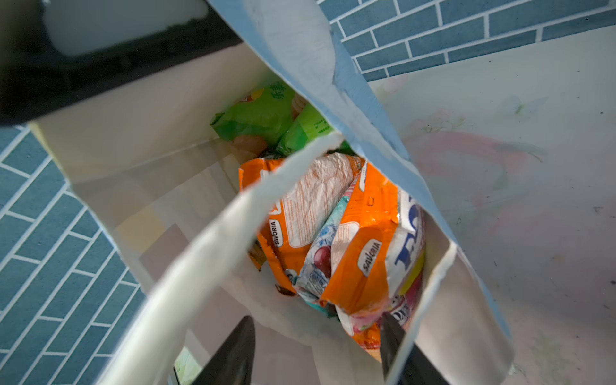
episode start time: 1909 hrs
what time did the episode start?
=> The episode started at 1909 hrs.
What's the distance from my viewpoint to the spot at pixel 501,42?
=> Close to 35.7cm.
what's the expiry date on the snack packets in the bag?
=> can't tell from this photo
Tell me the distance between the camera and the orange packet at pixel 363,266.
=> It's about 11.1cm away.
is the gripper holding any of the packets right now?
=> No, the dark fingertips at the bottom edge don't appear to be gripping any packet.
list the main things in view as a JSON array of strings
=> ["open bag", "orange packets", "green packet", "white tabletop", "blue brick-pattern surface", "dark gripper fingers"]
